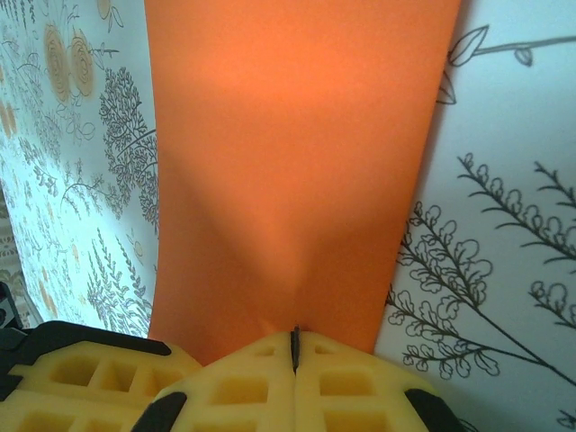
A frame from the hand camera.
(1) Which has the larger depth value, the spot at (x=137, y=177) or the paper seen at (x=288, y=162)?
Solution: spot at (x=137, y=177)
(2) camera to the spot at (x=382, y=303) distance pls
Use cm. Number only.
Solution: 7.3
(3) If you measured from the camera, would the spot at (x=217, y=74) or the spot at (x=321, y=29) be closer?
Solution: spot at (x=321, y=29)
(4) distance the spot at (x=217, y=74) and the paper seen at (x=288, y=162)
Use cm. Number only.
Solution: 3.2
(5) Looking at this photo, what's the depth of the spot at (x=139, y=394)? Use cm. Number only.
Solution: 9.3
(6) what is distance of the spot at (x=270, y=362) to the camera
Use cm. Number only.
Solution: 7.3
